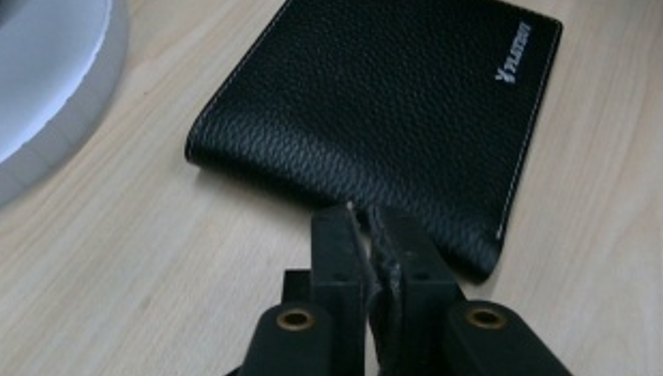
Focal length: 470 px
### Please determine how far apart point (578, 76) and point (393, 177) are. (Unit: m) Round it. Tell me briefly.
Around 0.09 metres, point to point.

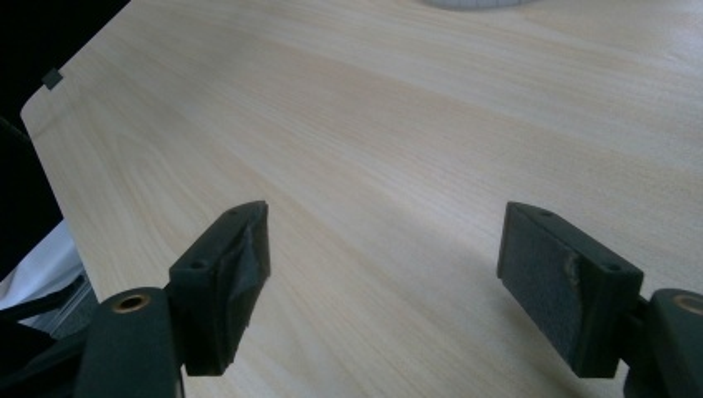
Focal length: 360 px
### Please determine how far apart point (614, 284) and point (400, 60) are. (Unit: m) Round it. Tell me briefly.
Around 0.16 metres, point to point.

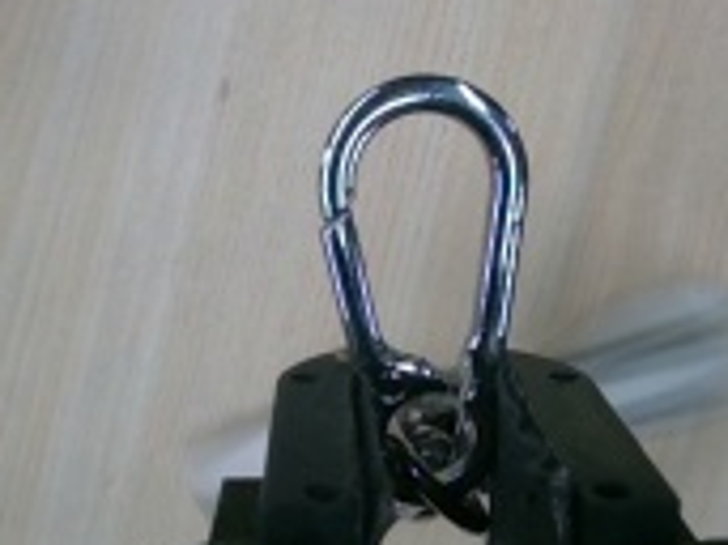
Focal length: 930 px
### Please determine how far apart point (640, 257) and point (117, 249) are. (Unit: m) Round it. Tell me briefly.
Around 0.11 metres, point to point.

